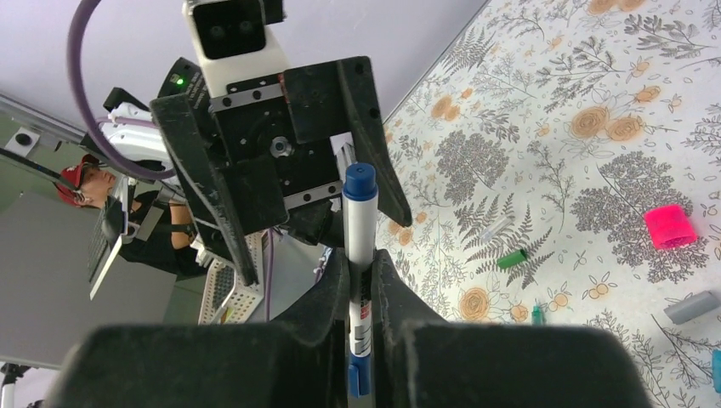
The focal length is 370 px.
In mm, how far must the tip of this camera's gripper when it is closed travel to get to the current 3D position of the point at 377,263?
31

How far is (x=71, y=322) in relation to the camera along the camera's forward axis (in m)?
1.947

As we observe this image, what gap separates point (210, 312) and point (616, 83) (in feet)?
3.162

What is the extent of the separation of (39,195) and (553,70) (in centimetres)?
271.3

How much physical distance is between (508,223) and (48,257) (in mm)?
2503

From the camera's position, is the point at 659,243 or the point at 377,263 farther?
the point at 659,243

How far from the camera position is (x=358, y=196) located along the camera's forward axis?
0.109 metres

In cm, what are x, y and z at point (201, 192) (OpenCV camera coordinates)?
(-9.1, -0.9, 20.4)

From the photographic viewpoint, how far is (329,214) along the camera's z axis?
634mm

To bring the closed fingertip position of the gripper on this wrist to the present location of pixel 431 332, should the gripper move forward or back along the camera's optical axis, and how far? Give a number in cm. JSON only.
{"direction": "back", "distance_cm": 11.6}

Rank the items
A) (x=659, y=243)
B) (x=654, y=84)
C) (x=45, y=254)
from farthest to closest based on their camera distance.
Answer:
(x=45, y=254)
(x=654, y=84)
(x=659, y=243)

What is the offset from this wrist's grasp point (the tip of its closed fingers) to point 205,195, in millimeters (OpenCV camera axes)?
(-87, -26, 54)

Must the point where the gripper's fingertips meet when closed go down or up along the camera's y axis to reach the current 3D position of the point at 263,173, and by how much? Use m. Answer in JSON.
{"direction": "up", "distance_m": 0.042}

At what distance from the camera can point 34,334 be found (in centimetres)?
182.9

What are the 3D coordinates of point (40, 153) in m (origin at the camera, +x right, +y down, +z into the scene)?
(-0.705, -0.119, 0.792)

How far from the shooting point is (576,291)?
33.5cm

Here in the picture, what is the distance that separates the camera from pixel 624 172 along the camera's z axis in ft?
1.138

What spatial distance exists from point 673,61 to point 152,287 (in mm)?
2639

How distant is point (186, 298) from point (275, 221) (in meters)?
2.583

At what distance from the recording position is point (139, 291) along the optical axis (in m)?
2.251

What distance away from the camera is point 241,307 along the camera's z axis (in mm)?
886

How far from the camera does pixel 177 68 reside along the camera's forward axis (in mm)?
286

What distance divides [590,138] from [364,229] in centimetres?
37.5

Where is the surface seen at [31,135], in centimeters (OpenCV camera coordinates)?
(-68.8, -15.1, 75.4)

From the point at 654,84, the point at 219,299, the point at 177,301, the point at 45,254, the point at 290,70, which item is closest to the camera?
the point at 290,70

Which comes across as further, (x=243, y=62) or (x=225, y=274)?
(x=225, y=274)
